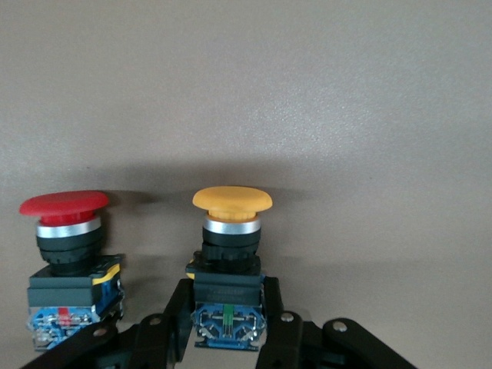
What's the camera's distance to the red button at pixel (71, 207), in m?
Roughly 0.143 m.
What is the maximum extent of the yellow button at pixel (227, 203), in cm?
3.8 cm or so.
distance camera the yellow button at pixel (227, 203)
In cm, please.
The camera is 13.7 cm from the yellow button at pixel (227, 203).
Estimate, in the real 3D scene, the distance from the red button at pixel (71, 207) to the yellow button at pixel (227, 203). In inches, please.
It's about 3.0 in.
